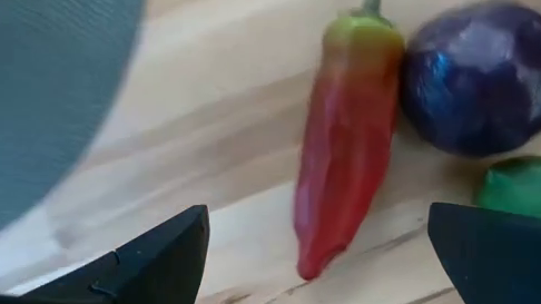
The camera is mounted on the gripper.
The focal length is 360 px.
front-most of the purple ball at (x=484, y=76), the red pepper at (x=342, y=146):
the purple ball
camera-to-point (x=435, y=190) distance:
0.188 m
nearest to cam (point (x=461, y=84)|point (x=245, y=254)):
point (x=461, y=84)
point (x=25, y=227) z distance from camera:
0.206 m
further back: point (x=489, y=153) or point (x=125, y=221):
point (x=125, y=221)
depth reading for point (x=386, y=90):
0.155 m
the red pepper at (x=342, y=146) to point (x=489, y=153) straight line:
0.060 m
